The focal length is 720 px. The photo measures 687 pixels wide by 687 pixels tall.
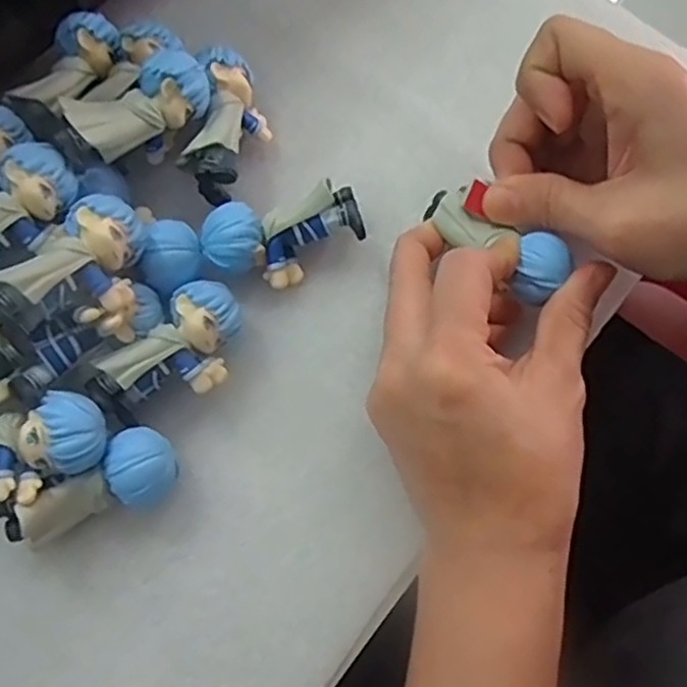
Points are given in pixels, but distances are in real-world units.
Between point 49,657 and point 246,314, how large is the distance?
0.14m

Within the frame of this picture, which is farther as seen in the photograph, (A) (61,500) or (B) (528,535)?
(A) (61,500)

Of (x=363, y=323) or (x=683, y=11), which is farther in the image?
(x=683, y=11)

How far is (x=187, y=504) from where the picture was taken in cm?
27.2

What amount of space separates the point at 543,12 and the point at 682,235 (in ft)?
0.48

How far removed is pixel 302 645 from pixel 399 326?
0.398 feet

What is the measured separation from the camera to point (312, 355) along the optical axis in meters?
0.29

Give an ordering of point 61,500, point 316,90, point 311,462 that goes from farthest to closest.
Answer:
point 316,90, point 311,462, point 61,500

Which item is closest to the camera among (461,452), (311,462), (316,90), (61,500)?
(461,452)

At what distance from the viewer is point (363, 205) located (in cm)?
30.0

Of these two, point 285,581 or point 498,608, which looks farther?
point 285,581

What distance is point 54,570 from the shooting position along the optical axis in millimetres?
264

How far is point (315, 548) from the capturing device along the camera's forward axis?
0.27 metres

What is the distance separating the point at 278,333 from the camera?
0.29m

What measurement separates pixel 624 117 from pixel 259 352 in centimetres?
15.7

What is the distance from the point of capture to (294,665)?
258 mm

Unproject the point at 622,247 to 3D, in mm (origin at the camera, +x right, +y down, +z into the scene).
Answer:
(93, -32, 239)

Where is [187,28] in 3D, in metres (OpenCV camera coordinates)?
(-0.070, -0.142, 0.322)

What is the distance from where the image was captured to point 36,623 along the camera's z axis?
260 millimetres

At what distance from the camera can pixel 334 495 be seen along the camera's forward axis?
27.5cm

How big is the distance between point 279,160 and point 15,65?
0.402ft

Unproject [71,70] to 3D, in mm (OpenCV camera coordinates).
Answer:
(-110, -111, 291)

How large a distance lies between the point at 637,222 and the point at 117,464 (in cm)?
19.3
